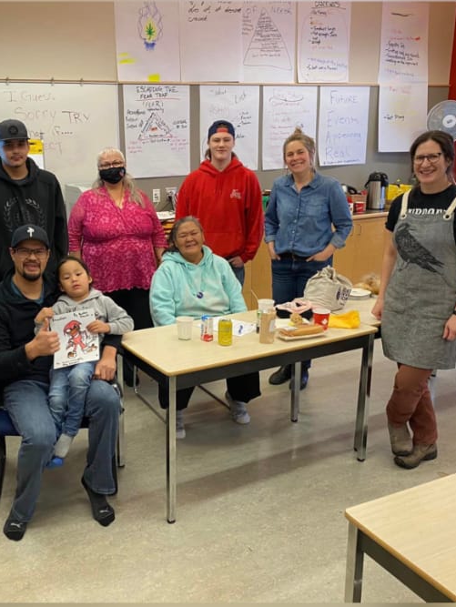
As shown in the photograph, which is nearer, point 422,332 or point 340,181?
point 422,332

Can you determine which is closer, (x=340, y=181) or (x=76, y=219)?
(x=76, y=219)

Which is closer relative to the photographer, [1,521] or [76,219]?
[1,521]

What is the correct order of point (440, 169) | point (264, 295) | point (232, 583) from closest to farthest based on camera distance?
point (232, 583), point (440, 169), point (264, 295)

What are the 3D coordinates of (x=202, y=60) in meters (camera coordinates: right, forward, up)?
(-0.21, 4.98, 1.98)

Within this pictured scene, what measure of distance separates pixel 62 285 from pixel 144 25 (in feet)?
9.09

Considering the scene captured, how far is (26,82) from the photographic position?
170 inches

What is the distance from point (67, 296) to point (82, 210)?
2.98 ft

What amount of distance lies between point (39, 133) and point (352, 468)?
124 inches

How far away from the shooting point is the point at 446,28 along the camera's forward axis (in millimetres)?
6042

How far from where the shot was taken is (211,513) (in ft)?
8.76

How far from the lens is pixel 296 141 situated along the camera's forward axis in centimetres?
351

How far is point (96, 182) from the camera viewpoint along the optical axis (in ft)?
11.8

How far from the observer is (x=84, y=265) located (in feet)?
9.14

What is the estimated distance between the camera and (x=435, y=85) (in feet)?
20.4

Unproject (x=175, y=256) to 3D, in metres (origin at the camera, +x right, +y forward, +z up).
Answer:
(-0.28, 3.22, 0.25)

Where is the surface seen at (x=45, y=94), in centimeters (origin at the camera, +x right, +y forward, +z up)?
(-131, 438, 150)

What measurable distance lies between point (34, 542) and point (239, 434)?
1.30 meters

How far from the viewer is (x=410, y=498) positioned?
5.06 ft

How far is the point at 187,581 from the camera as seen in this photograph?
224 centimetres

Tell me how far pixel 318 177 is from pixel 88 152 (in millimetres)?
1910

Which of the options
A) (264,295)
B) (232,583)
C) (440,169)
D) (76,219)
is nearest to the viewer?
(232,583)

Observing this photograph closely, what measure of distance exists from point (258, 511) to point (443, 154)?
1.75 metres
